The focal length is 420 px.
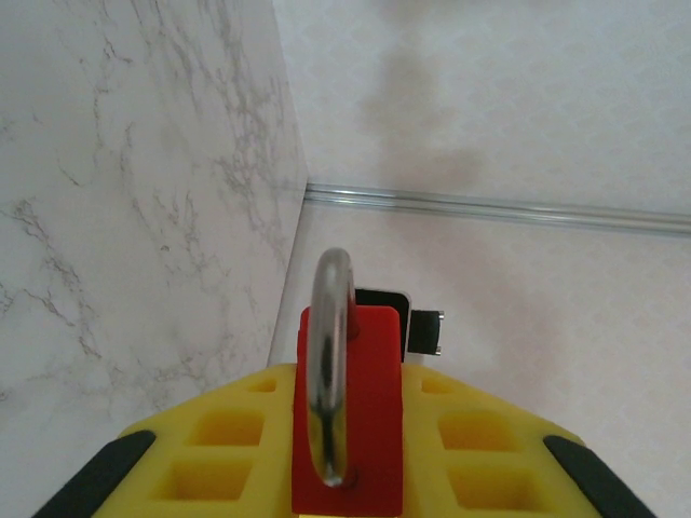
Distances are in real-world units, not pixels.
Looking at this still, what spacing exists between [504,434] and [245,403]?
44 mm

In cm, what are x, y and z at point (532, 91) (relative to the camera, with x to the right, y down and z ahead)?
(28.1, -24.7, 62.5)

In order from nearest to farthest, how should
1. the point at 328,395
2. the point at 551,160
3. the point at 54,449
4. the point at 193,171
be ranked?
the point at 328,395
the point at 54,449
the point at 193,171
the point at 551,160

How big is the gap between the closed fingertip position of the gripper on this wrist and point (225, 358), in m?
0.475

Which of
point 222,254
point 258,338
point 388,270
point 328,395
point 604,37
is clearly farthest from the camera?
point 388,270

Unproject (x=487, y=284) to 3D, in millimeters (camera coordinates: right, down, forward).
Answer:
(283, 54, 833)

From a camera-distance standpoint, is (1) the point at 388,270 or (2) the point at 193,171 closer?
(2) the point at 193,171

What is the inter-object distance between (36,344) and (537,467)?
27.2 cm

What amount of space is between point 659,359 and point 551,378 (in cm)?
20.1

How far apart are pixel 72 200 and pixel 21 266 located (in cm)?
5.1

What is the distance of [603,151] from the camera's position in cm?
70.8

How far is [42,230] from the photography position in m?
0.235

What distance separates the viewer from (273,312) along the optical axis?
744 mm

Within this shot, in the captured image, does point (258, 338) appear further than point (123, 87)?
Yes

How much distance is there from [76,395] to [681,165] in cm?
90.0

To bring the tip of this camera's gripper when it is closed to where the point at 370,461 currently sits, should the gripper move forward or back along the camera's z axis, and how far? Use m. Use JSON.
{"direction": "back", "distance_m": 0.022}

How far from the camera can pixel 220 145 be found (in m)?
0.457

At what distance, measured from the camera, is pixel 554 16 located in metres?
0.521

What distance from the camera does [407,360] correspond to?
0.226 metres

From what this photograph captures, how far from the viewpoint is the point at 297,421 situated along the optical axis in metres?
0.074

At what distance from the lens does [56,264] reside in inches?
9.76

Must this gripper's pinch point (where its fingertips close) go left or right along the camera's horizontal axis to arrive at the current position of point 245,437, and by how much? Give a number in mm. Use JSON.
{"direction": "left", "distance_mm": 17}

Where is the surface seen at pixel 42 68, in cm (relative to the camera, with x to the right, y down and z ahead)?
(-16.1, -10.1, 22.4)

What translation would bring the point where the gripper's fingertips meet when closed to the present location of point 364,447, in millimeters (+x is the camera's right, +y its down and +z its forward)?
(3, 4, -21)

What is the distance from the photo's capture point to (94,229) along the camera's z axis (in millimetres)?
276

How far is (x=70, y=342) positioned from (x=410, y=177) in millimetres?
704
